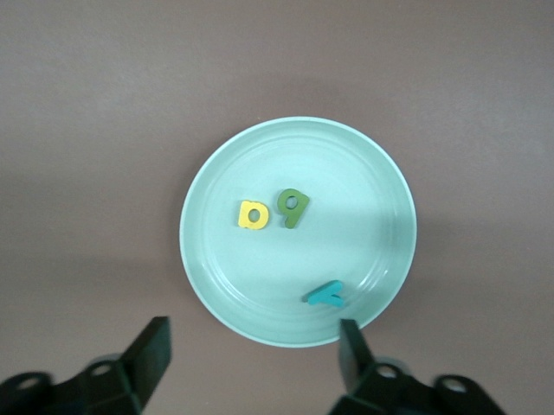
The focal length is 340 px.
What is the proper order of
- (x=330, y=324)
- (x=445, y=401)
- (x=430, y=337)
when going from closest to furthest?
(x=445, y=401), (x=330, y=324), (x=430, y=337)

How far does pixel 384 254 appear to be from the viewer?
299 millimetres

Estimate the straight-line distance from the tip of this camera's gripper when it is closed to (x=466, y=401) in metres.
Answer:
0.095

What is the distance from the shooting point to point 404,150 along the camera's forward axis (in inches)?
11.79

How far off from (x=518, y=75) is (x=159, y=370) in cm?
35.6

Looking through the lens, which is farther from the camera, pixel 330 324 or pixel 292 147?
pixel 330 324

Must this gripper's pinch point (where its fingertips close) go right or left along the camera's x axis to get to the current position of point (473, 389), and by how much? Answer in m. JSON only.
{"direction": "right", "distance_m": 0.068}

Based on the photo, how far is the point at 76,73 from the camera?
27.3cm

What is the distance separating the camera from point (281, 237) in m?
0.301

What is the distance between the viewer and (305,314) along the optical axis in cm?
31.1

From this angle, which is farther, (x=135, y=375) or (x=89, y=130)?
(x=89, y=130)

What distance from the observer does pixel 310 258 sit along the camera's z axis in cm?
30.5

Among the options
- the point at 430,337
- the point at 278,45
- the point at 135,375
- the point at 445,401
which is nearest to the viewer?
the point at 445,401

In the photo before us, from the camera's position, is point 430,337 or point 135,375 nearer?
point 135,375

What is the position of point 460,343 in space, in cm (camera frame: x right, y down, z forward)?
(18.2, 13.6, 33.5)

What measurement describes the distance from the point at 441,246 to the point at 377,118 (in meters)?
0.136

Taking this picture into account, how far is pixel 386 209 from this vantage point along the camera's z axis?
291 mm

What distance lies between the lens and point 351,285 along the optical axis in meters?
0.308

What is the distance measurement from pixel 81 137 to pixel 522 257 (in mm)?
421

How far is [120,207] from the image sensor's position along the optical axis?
0.294 m

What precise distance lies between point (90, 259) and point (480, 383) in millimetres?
405

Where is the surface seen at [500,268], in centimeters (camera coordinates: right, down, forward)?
(21.6, 5.8, 32.4)

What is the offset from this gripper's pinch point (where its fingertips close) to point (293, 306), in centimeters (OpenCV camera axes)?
(2.4, 3.1, 14.7)

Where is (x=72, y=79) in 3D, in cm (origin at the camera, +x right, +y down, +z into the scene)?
(-17.1, -10.7, 27.4)

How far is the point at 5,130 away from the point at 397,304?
1.251 ft

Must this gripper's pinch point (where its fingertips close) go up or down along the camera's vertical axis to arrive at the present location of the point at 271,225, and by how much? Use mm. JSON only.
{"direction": "up", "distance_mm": 45}

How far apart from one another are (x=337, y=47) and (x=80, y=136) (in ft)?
0.756
